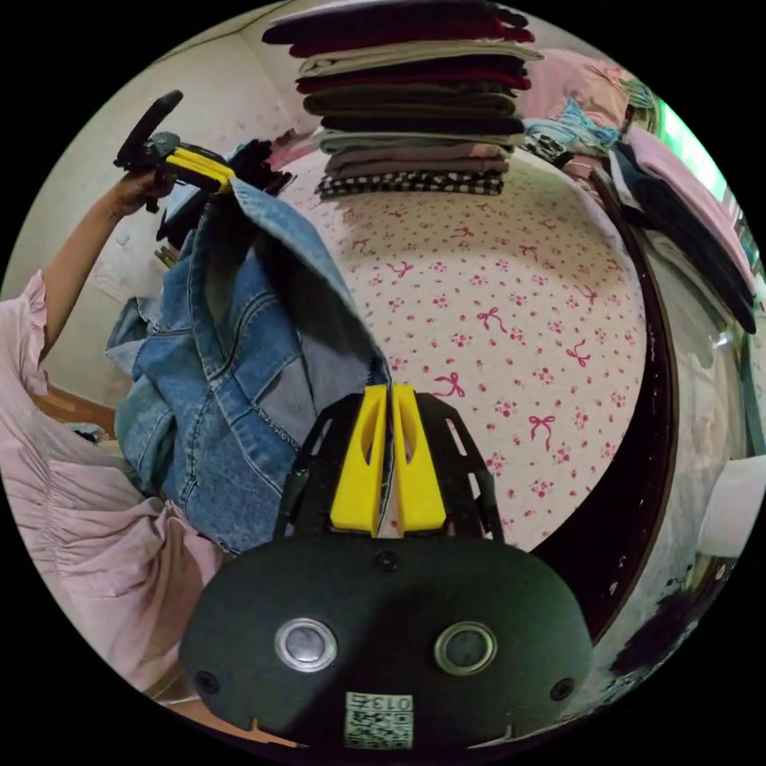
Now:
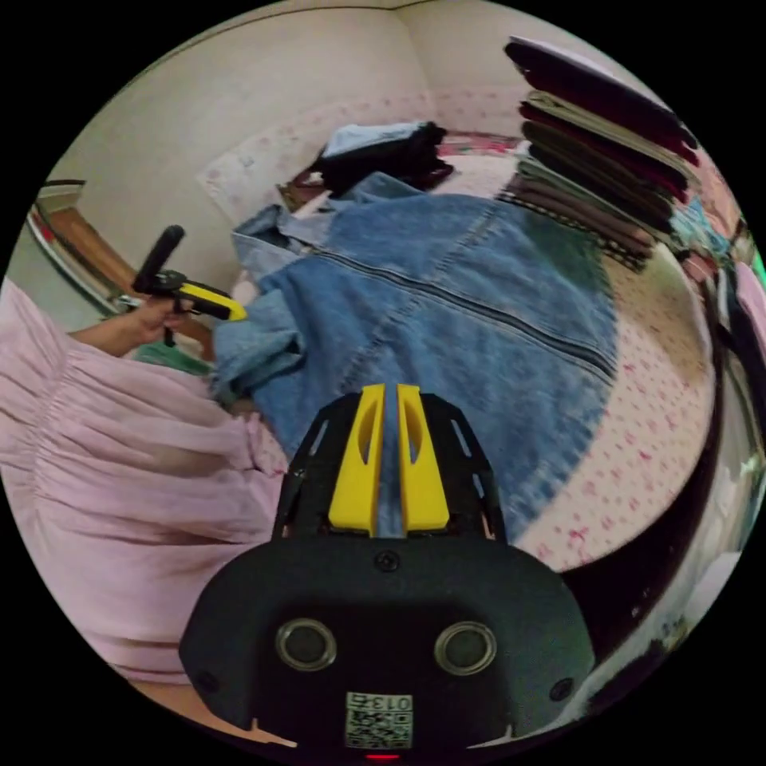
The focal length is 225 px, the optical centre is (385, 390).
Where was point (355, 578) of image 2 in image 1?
on the gripper
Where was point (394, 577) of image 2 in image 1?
on the gripper
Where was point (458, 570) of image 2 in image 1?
on the gripper
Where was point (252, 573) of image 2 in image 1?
on the gripper
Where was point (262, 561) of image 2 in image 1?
on the gripper
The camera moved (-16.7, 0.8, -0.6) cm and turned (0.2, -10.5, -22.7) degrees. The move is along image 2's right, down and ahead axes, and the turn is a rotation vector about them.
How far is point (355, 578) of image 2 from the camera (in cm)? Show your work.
Match in image 1: it moves with the camera, so can't triangulate
Depth by eye ≈ 4.1 cm
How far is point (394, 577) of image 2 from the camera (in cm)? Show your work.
Match in image 1: it moves with the camera, so can't triangulate
Depth by eye ≈ 4.2 cm
